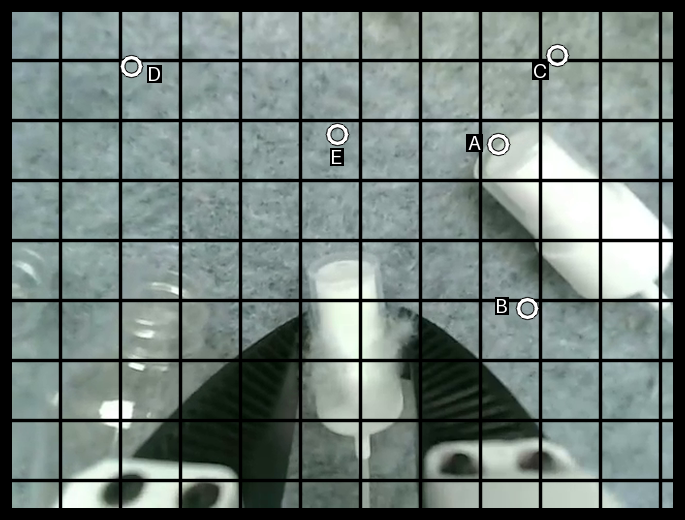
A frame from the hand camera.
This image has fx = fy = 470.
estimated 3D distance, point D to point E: 2 inches
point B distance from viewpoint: 5 inches
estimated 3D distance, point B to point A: 2 inches
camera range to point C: 4 inches
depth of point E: 4 inches
